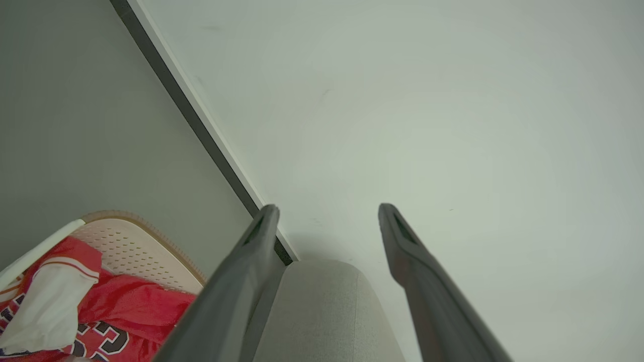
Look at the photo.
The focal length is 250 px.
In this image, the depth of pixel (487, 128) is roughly 543 millimeters.
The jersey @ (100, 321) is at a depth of 353 millimeters.
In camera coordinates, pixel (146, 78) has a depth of 560 millimeters.
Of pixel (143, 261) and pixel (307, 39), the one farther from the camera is pixel (307, 39).
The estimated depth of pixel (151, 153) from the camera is 537 millimeters.
